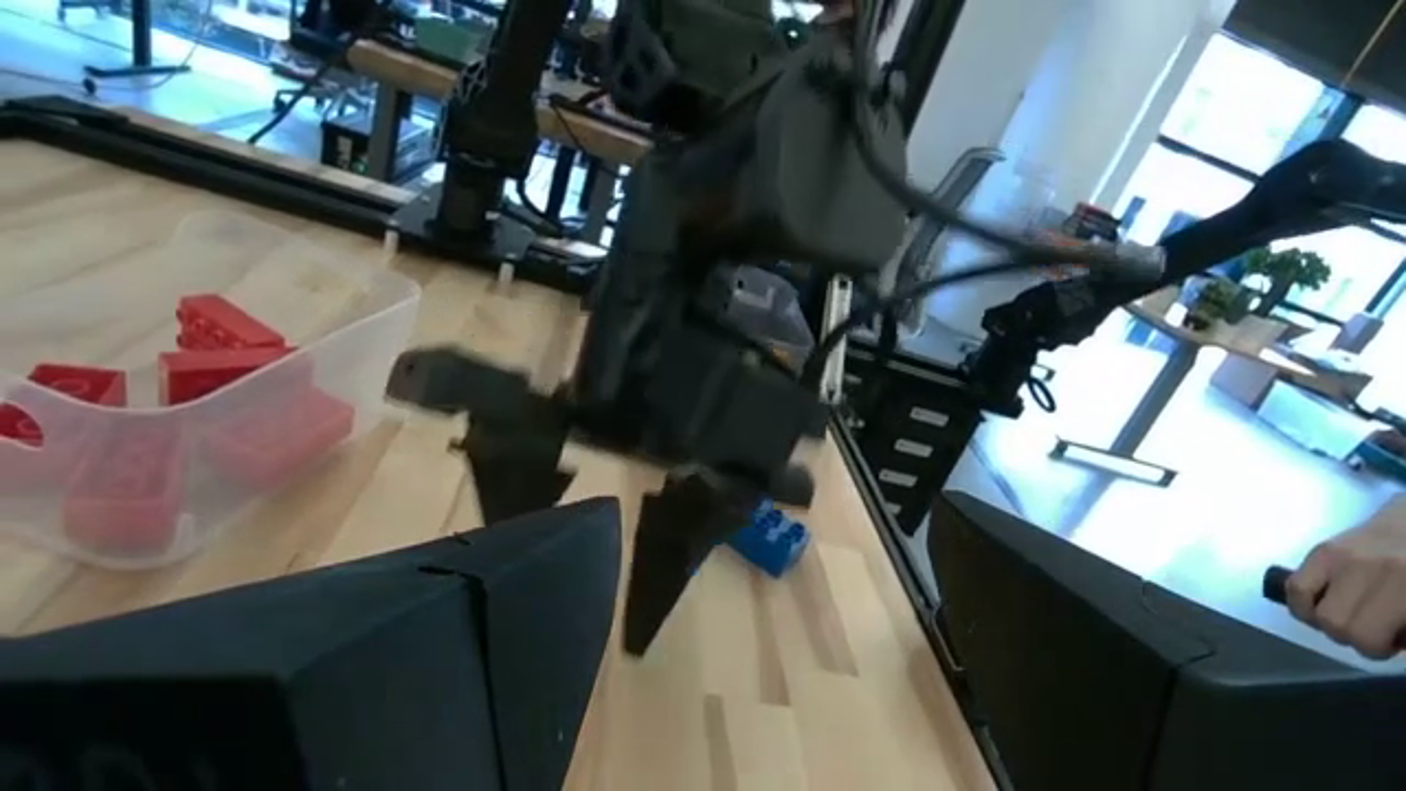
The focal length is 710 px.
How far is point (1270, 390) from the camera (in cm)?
450.1
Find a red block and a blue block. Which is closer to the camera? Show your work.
Red block: pixel (271, 442), depth ≈ 31.9 cm
Blue block: pixel (770, 541), depth ≈ 42.0 cm
Compare the depths: 31.9 < 42.0
Answer: red block
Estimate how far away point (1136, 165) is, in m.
4.232
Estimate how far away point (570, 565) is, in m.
0.083
